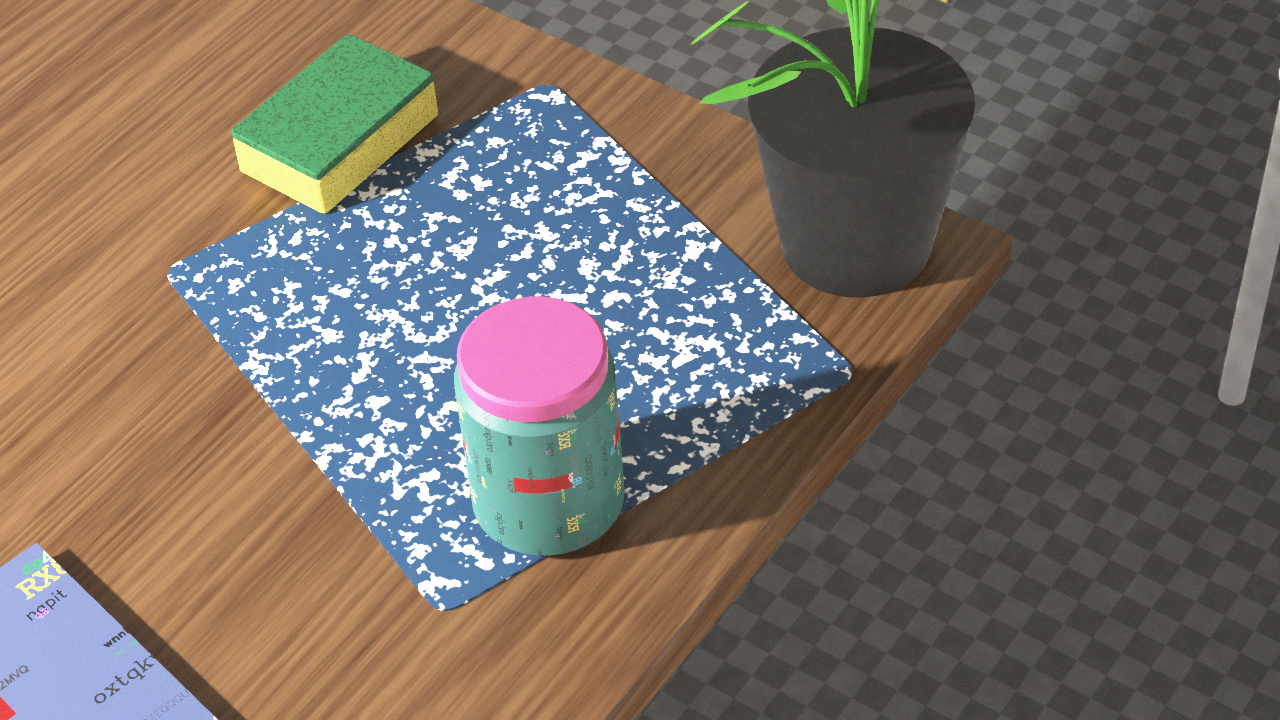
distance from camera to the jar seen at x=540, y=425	3.8 feet
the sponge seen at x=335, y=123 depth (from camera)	4.7 feet
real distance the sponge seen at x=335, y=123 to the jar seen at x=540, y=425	1.1 feet
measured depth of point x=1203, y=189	8.9 feet
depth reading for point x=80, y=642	4.0 feet
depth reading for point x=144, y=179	4.8 feet
